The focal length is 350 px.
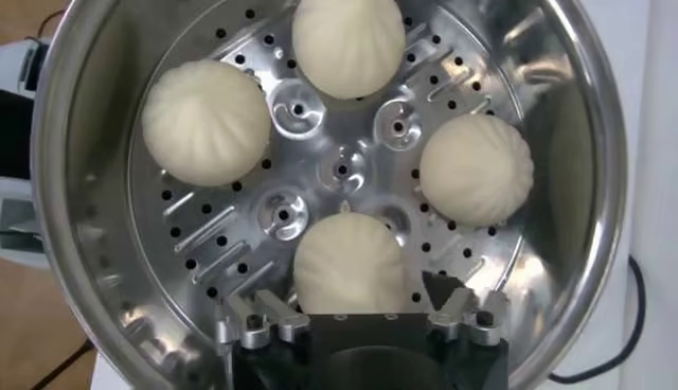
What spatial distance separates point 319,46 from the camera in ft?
0.662

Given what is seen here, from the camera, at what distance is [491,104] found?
0.249 meters

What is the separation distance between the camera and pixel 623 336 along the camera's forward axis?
411 millimetres

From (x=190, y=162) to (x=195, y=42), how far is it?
0.094 meters

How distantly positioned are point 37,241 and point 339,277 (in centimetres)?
92.9

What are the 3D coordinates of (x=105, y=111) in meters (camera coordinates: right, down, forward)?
(-0.134, -0.051, 0.196)

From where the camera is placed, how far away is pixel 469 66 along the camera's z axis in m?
0.249

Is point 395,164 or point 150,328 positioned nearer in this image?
point 150,328

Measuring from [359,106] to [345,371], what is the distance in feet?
0.570

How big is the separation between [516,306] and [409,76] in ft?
0.558

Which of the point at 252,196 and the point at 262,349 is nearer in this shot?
the point at 262,349

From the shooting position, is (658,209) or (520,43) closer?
(520,43)

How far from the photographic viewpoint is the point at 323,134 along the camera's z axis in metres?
0.241

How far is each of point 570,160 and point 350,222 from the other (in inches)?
5.68

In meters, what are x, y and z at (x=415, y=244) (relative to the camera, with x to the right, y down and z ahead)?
(0.052, 0.030, 0.246)

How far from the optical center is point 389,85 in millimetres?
245

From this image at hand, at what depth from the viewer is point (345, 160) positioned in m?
0.241

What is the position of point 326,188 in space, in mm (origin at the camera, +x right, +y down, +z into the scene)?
(-10, -9, 239)

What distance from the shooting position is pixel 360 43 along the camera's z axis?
0.646 ft

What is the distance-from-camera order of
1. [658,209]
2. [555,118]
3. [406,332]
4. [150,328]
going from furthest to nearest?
[658,209] > [555,118] > [150,328] > [406,332]

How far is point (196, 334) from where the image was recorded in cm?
21.9

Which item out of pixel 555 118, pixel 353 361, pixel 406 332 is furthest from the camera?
pixel 555 118

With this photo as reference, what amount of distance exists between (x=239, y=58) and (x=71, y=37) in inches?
3.90
